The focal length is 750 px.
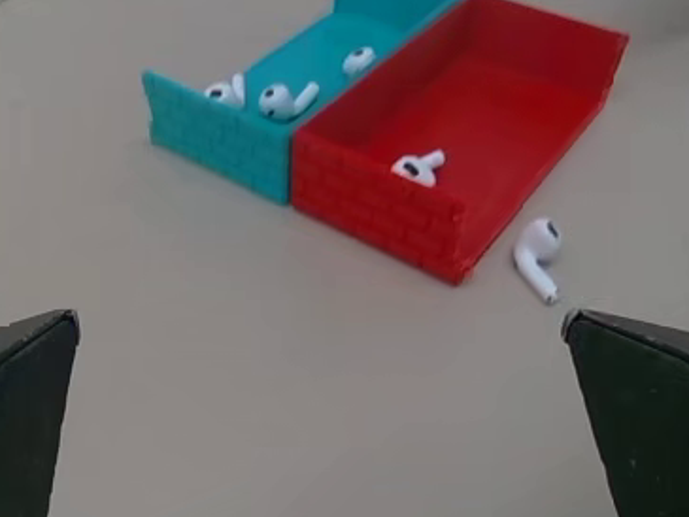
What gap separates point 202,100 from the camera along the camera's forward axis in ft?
0.911

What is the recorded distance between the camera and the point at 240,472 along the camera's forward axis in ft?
0.649

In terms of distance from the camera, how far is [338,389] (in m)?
0.221

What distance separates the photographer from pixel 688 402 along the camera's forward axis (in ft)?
0.259

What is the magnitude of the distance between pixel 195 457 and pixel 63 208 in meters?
0.120

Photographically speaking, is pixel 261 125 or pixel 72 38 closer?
pixel 261 125

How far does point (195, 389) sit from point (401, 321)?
70mm

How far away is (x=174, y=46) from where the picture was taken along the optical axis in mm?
359

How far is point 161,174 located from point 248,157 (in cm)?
3.7

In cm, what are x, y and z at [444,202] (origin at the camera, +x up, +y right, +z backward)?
(1.8, 3.1, -24.5)

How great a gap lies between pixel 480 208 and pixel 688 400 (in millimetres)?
206

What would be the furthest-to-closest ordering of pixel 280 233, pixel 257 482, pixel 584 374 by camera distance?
pixel 280 233 > pixel 257 482 > pixel 584 374

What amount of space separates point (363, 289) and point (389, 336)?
0.071ft

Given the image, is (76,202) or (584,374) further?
(76,202)

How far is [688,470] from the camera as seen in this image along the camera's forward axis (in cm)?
7.8

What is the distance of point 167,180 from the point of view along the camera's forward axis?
284 millimetres

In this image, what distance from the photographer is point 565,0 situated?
41.1cm

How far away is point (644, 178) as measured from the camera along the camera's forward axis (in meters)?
0.306

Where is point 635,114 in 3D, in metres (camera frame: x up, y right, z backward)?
(0.062, 0.124, -0.338)

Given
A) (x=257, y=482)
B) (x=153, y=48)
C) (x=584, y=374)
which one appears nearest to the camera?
(x=584, y=374)

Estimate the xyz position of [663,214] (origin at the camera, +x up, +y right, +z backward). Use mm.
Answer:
(16, 117, -291)

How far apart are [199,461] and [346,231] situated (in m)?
0.105

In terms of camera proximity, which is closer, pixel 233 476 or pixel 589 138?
pixel 233 476
